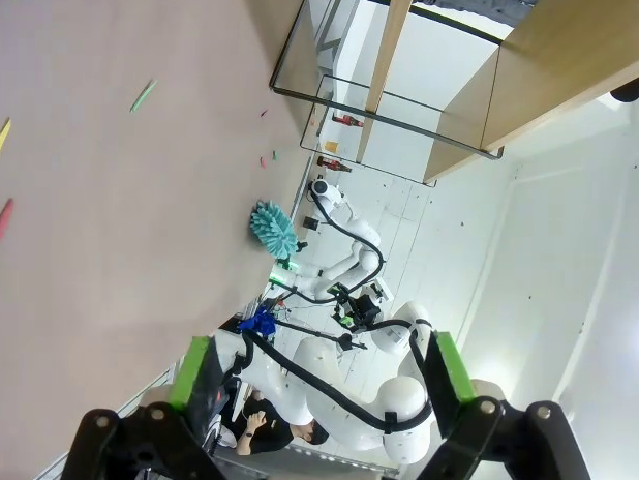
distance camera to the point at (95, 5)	0.15 m.
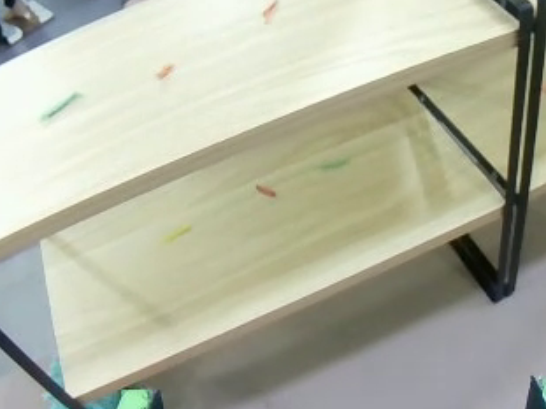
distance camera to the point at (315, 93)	0.38 m.
